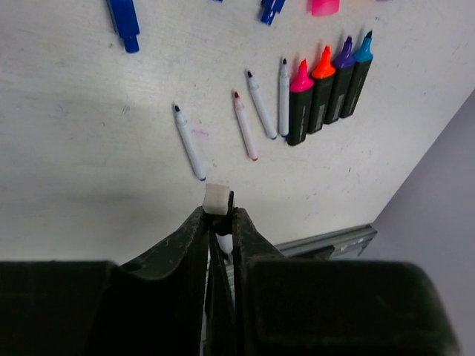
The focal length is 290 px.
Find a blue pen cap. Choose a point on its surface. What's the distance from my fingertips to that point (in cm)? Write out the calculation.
Where the fingertips would meet: pixel (221, 213), depth ≈ 14.9 cm
Blue pen cap: pixel (128, 36), depth ≈ 17.8 cm
Forward = object depth - fingertip depth = 17.8 - 14.9 = 2.9 cm
Right of the fingertips ≈ -5.9 cm
Down from the fingertips ≈ -10.6 cm
Straight-line distance = √(forward² + right² + down²) = √(2.9² + (-5.9)² + (-10.6)²) = 12.5 cm
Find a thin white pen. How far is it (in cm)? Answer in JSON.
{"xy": [183, 127], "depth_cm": 24.5}
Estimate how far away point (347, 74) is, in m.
0.302
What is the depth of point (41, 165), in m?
0.206
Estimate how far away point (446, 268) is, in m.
0.647
